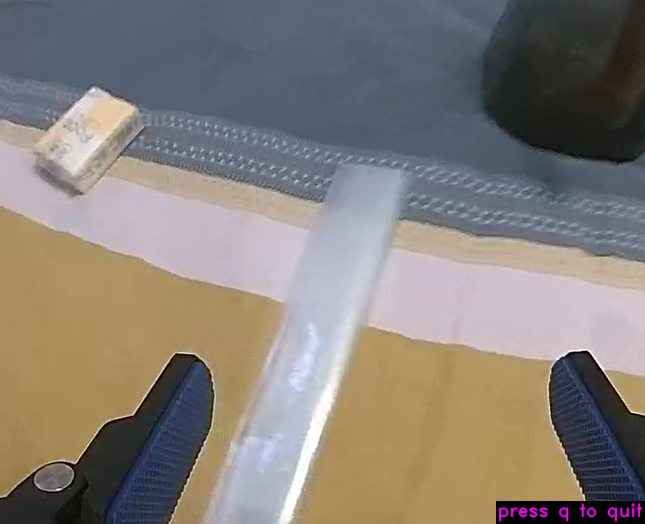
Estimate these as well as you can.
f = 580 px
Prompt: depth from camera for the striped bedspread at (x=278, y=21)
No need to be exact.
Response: 22 in

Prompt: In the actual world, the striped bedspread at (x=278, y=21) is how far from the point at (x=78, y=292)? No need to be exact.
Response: 13 in

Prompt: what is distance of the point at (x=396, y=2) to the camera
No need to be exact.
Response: 22 in

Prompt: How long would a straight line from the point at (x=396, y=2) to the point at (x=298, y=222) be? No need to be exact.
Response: 12 in

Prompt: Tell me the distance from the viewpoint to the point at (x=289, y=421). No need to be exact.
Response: 13 in

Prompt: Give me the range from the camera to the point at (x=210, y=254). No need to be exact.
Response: 16 in

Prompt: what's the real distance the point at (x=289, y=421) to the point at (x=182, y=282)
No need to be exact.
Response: 5 in

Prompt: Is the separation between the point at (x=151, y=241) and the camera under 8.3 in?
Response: No

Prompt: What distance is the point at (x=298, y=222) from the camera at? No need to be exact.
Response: 16 in

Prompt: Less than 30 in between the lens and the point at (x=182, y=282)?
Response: Yes

